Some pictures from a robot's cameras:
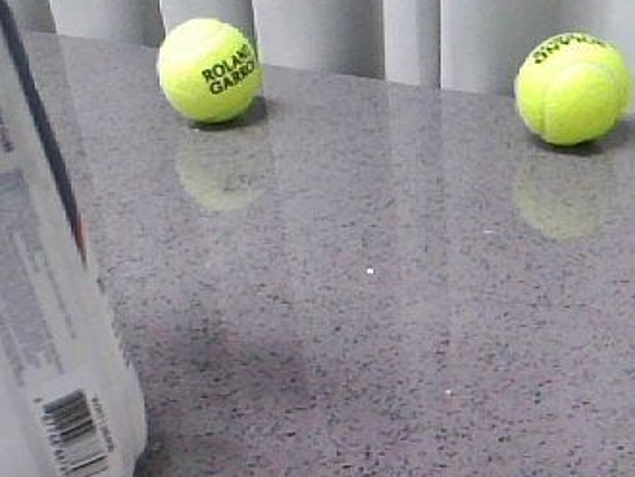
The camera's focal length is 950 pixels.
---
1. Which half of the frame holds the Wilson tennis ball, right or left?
left
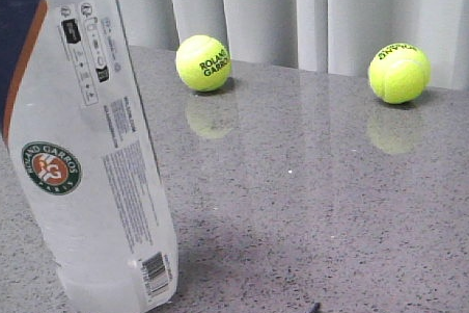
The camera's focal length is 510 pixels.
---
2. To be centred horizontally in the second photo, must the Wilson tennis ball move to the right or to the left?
left
